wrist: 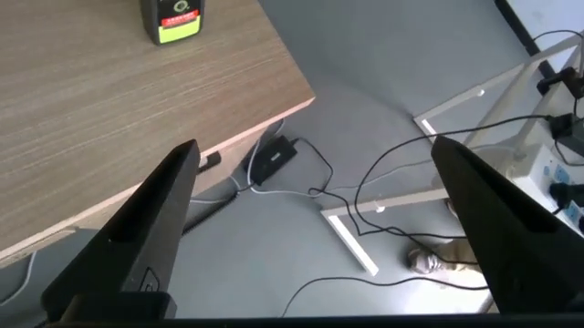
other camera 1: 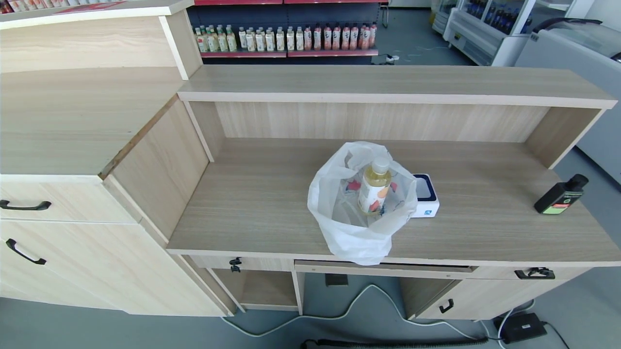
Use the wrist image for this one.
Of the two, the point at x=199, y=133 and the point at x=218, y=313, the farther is the point at x=218, y=313.
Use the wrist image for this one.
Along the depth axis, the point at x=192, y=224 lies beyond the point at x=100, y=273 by 89 cm.
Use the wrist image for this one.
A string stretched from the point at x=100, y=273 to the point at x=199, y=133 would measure 26 cm.
